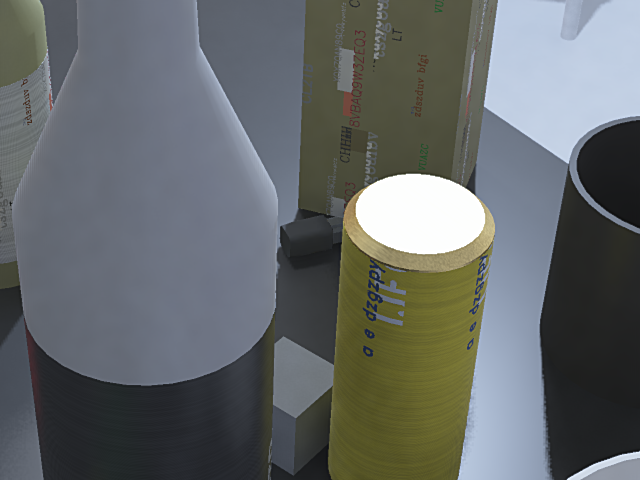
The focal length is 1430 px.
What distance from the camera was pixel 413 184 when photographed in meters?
0.511

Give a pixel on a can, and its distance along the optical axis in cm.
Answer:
[407, 328], 49.7 cm

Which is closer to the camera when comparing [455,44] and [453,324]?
[453,324]

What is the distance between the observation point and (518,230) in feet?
2.329

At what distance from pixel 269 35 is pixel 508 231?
21.8 cm

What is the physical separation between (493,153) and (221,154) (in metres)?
0.395

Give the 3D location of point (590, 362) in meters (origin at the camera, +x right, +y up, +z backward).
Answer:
(0.116, -0.053, -0.614)

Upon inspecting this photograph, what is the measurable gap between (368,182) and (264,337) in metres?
0.276

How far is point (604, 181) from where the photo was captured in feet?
2.106

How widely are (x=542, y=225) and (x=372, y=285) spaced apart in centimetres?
24.2

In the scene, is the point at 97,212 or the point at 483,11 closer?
the point at 97,212

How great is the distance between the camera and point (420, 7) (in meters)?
0.626

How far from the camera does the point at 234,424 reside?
430 millimetres

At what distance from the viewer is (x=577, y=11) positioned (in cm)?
250.0

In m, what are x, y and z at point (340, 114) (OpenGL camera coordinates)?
(0.010, 0.059, -0.673)

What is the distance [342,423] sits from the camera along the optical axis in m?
0.545

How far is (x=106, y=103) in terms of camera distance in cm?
37.0

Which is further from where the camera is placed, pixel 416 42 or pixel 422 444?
pixel 416 42
